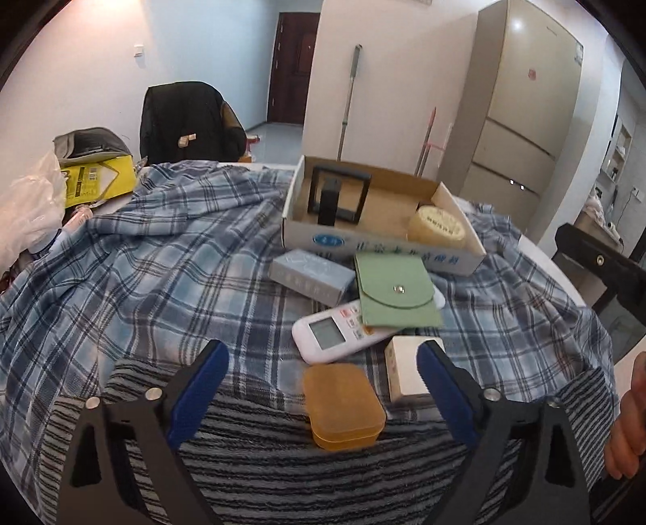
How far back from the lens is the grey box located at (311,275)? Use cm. 20.1 cm
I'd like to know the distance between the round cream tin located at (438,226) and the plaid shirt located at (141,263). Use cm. 33.3 cm
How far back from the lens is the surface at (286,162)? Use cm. 239.9 cm
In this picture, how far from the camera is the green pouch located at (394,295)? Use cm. 20.3 cm
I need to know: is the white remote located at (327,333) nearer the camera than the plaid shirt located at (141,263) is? Yes
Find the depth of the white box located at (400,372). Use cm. 15.8 cm
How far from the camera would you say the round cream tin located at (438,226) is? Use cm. 25.6 cm
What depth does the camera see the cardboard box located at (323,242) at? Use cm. 25.0 cm
